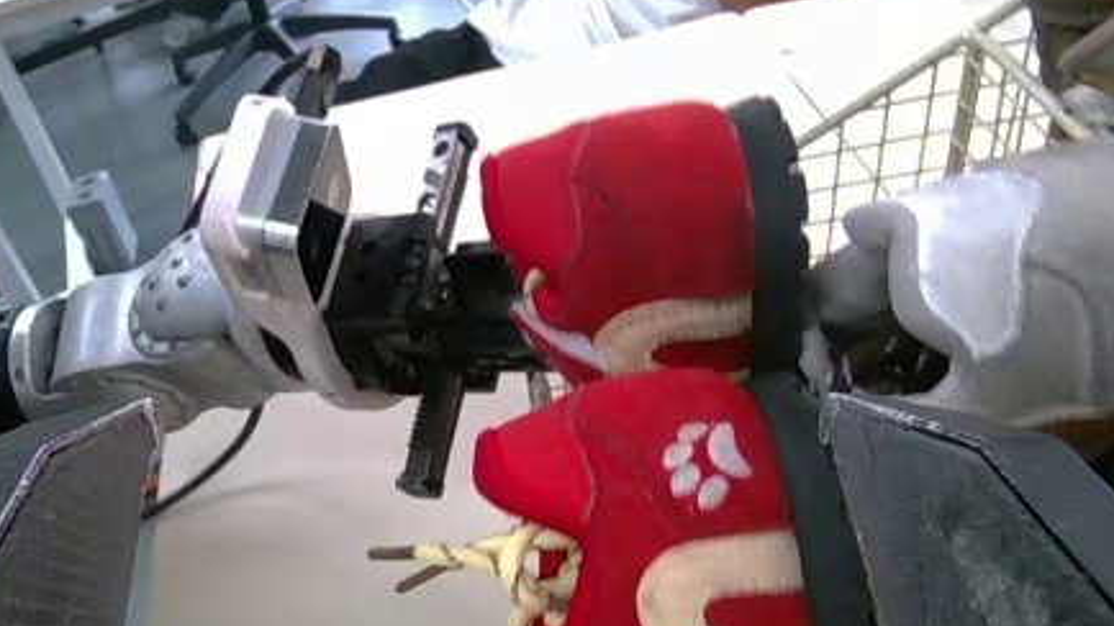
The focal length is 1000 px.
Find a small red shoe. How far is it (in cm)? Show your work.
Position in the image: (645, 227)
Opposite edges: (507, 251), (802, 233)
Apparent size = sqrt((802 - 507)**2 + (251 - 233)**2) = 296 px
Real size ~ 6.1 cm
Depth = focal length * real size / apparent size = 1000 * 6.1 / 296 = 20.6 cm
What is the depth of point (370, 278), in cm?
29.7
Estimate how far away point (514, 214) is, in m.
0.217
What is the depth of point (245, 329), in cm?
33.3
